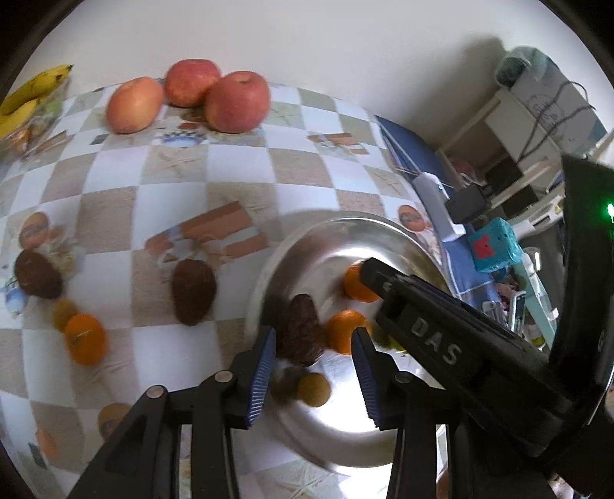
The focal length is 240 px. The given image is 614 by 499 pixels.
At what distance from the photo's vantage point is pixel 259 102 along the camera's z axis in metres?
0.204

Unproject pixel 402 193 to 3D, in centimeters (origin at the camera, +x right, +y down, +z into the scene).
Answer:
(12.8, -10.7, 30.1)

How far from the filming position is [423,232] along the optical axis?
0.289 m

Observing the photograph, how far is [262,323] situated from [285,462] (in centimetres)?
11.6

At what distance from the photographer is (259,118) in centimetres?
22.2

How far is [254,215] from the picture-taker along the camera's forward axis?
0.199 m

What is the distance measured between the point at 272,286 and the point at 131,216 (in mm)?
138

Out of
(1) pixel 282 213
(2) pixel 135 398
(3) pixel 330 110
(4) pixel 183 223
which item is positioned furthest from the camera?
(3) pixel 330 110

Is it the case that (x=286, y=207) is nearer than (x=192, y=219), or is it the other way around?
(x=192, y=219)

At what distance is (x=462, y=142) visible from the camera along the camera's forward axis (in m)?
0.463

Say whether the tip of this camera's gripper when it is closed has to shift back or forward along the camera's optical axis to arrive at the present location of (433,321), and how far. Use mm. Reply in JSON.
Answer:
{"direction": "back", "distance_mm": 65}

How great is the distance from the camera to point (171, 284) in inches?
5.40

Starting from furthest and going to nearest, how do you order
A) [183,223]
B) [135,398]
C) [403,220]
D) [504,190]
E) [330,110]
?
1. [504,190]
2. [330,110]
3. [403,220]
4. [183,223]
5. [135,398]

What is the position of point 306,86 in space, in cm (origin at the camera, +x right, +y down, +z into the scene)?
(-0.8, -33.0, 32.8)

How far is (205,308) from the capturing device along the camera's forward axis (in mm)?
147

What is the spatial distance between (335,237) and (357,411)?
0.158m

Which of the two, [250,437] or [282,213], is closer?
[250,437]

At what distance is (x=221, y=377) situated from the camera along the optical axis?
0.248 feet

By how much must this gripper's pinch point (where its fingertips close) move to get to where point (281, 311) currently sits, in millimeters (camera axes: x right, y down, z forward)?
(-22, -4, 46)

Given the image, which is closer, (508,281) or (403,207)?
(403,207)

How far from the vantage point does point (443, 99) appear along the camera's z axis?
372 mm

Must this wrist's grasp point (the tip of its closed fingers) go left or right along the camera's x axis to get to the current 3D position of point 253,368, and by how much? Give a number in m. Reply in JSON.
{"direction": "left", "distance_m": 0.023}

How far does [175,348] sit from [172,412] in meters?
0.095

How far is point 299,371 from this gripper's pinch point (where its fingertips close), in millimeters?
60

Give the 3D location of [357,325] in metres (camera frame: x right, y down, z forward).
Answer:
(0.035, 0.042, 0.174)

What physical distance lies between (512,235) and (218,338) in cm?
46.2

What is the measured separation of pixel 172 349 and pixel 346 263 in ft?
0.557
